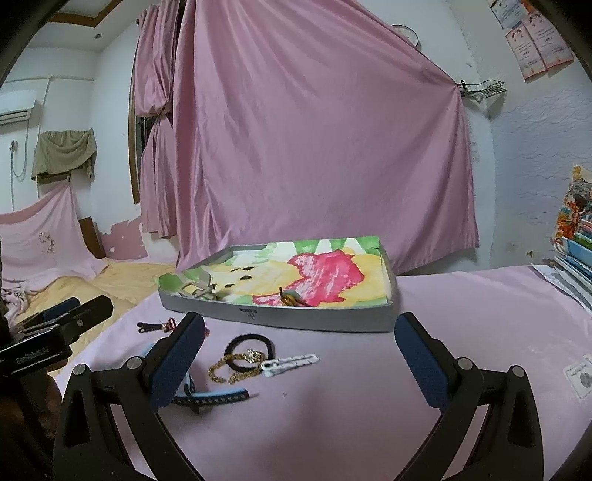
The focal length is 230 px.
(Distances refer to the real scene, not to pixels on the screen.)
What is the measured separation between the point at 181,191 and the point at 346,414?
1223mm

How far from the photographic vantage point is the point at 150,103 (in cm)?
112.2

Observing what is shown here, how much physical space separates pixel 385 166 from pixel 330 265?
760 mm

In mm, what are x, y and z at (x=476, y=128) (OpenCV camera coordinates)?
(1000, -680, 842)

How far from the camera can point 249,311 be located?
25.7cm

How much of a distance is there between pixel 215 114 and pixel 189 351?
4.028 feet

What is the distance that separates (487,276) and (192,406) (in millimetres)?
448

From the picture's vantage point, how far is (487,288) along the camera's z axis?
261 millimetres

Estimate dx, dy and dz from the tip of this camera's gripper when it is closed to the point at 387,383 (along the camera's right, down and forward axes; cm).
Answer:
(7.8, 8.2, 3.5)

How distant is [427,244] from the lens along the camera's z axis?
39.20 inches

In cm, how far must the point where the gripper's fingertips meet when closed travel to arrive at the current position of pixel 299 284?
24.4

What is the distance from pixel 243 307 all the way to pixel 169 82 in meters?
1.75

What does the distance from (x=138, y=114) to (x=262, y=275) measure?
1.71 m

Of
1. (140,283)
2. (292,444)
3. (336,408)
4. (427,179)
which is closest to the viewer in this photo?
(292,444)

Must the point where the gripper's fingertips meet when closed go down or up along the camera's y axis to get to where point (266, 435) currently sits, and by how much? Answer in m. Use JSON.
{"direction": "down", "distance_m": 0.104}

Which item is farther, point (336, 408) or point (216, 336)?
point (216, 336)

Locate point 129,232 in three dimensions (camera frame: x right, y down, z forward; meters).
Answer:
(-1.527, -0.159, 1.647)

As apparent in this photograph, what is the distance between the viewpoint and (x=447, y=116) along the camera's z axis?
0.80 metres

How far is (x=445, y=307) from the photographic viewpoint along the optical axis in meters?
0.25

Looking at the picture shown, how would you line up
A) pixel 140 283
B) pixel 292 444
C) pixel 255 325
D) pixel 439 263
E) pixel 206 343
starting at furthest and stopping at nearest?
1. pixel 140 283
2. pixel 439 263
3. pixel 255 325
4. pixel 206 343
5. pixel 292 444

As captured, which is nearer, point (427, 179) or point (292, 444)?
point (292, 444)

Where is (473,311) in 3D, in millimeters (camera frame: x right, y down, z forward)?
(231, 81, 225)

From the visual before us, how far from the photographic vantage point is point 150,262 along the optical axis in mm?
1583

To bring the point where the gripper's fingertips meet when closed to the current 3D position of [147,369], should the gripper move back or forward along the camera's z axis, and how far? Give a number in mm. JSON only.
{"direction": "back", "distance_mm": 72}

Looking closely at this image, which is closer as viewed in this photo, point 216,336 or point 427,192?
point 216,336

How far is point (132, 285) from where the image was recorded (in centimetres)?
122.7

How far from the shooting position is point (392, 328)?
0.23 meters
